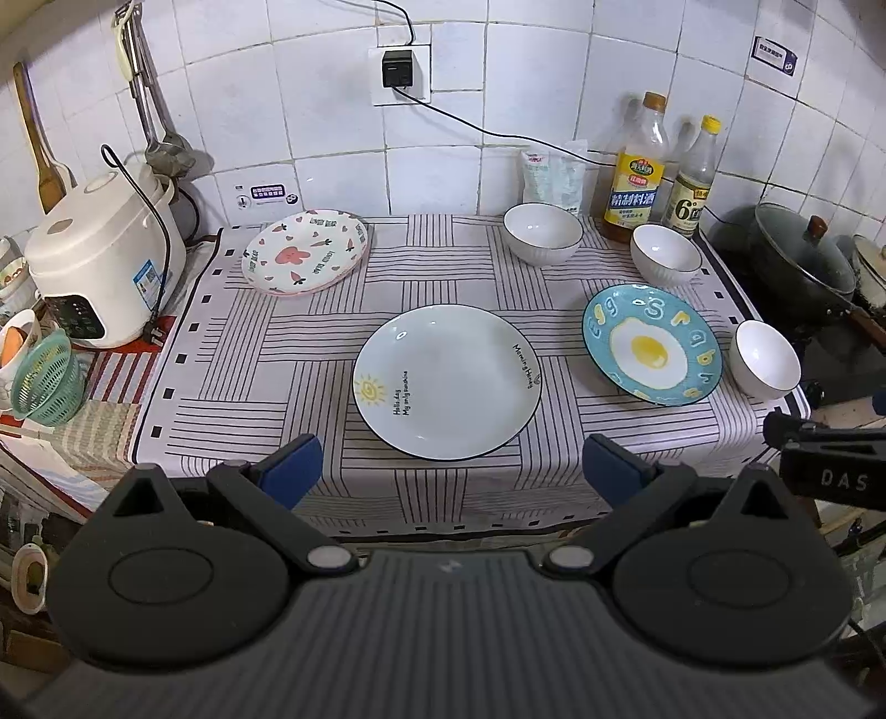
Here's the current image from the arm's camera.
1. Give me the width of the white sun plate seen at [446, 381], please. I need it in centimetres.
20.6 cm.
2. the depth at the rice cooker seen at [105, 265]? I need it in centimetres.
40.7 cm.
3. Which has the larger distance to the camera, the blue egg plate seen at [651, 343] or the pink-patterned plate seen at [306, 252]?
The pink-patterned plate.
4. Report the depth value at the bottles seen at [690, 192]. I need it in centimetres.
56.6 cm.
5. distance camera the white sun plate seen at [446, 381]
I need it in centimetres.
47.2 cm.
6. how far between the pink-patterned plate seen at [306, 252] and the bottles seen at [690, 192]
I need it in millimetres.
638 mm.
